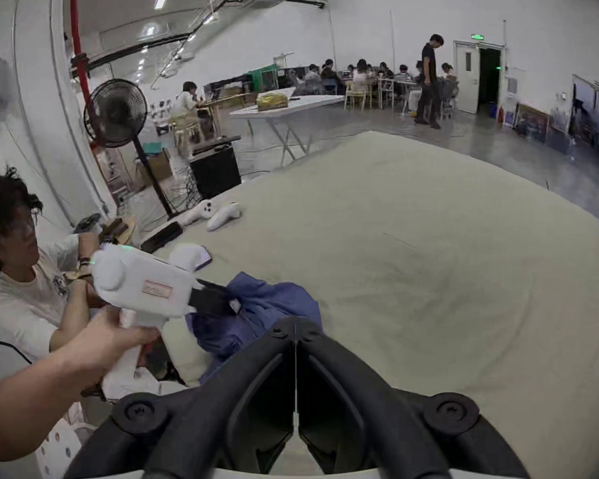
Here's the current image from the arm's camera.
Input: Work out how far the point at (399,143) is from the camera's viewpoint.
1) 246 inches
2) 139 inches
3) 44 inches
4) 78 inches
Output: 3
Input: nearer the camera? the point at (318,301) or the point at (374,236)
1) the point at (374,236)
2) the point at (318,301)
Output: 2
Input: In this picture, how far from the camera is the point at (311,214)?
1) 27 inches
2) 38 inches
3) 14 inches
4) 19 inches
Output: 1
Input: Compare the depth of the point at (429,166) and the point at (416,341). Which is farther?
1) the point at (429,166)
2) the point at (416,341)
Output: 1
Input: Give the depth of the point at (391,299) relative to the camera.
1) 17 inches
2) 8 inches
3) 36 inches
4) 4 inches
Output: 1
